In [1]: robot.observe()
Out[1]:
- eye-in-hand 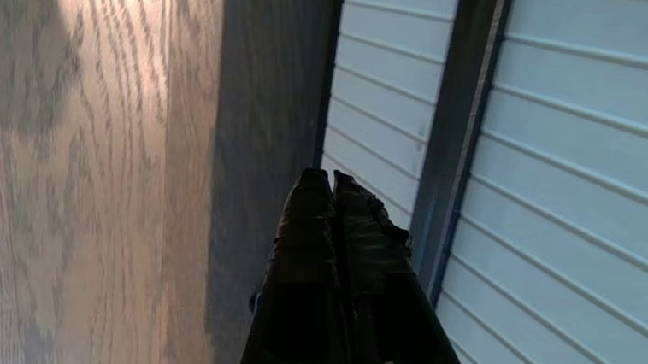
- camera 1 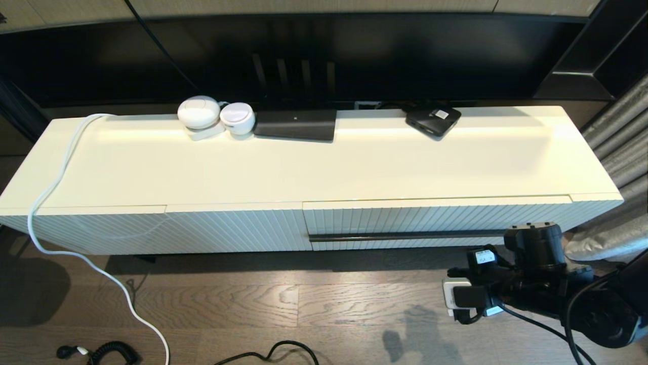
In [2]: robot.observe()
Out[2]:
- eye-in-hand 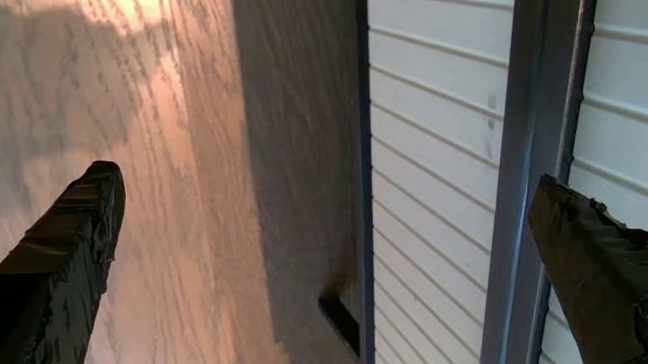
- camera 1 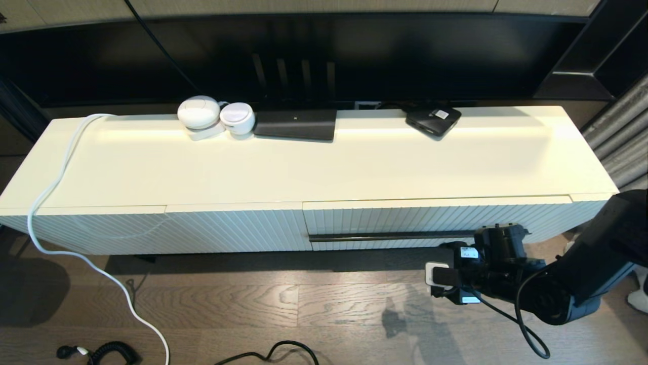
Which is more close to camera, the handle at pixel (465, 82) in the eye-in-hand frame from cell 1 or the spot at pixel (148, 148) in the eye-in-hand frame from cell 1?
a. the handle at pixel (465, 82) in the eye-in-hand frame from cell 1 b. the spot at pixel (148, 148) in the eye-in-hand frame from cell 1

a.

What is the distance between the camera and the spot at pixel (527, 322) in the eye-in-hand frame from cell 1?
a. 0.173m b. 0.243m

b.

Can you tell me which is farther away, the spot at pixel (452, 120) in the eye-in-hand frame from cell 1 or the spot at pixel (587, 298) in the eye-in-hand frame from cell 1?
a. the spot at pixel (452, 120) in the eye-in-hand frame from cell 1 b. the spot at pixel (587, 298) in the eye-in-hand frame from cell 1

a.

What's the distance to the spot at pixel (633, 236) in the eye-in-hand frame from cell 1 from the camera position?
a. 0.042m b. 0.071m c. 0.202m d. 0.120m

c.

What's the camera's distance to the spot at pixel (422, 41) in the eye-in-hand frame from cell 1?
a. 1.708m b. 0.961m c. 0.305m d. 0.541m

c.

